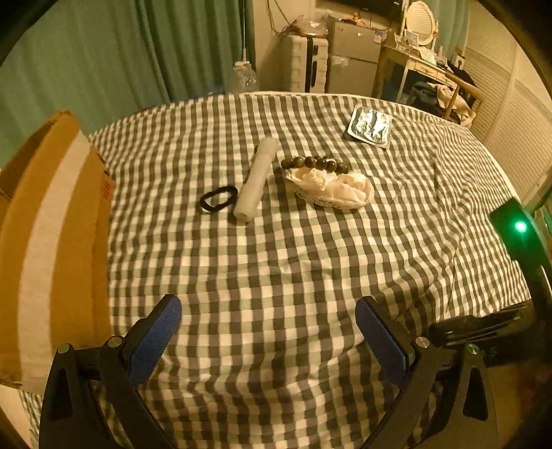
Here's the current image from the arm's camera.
Q1. What's the depth of the white tube in this frame? No need to be exact.
A1. The picture puts the white tube at a depth of 22 centimeters.

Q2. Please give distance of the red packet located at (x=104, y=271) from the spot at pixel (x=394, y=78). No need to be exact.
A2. No red packet in view, so I can't say.

Q3. Which is closest to the camera between the spot at pixel (x=169, y=88) and the crumpled white cloth?
A3. When the spot at pixel (x=169, y=88) and the crumpled white cloth are compared by distance to the camera, the closer is the crumpled white cloth.

Q4. Give a pixel on the checked bedcover, and its distance along the optical axis in centimeters.
A4. (x=276, y=262), 18 centimeters

